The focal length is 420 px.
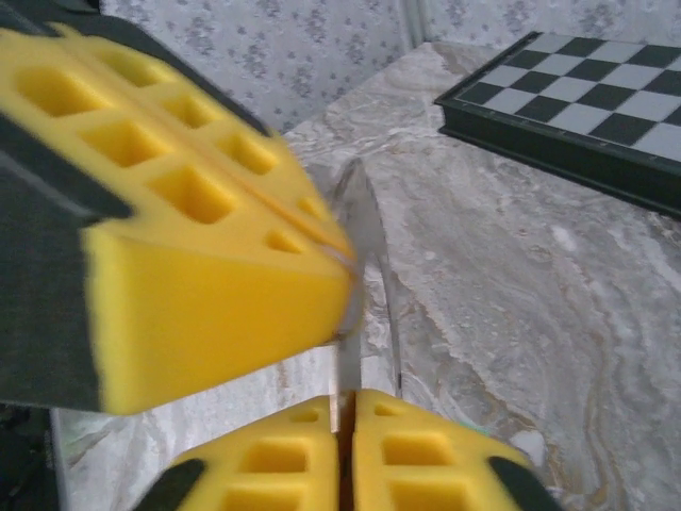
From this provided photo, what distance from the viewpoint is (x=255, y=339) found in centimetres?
6.5

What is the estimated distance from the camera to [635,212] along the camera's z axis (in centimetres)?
34.9

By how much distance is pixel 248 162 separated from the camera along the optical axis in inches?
3.19

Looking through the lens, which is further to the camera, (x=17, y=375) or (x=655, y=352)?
(x=655, y=352)

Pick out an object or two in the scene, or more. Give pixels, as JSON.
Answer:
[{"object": "curved grey band", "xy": [367, 229]}]

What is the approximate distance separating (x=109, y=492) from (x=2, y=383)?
13.41 inches

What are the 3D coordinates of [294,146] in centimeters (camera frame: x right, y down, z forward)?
(-7.0, -16.0, 60.7)

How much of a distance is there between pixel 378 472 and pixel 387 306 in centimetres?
30.5

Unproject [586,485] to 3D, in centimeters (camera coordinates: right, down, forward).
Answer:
(14.1, 13.2, 23.6)

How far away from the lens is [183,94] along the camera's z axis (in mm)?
77

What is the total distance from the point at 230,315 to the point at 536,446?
0.265 m

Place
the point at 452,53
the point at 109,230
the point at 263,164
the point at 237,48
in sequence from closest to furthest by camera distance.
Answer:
the point at 109,230 < the point at 263,164 < the point at 237,48 < the point at 452,53

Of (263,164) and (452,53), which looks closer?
(263,164)

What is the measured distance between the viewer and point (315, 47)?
0.668 m

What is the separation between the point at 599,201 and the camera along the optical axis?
1.208 feet

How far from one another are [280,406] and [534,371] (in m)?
0.193

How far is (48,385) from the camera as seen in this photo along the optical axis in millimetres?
62

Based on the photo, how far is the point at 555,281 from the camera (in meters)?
0.330
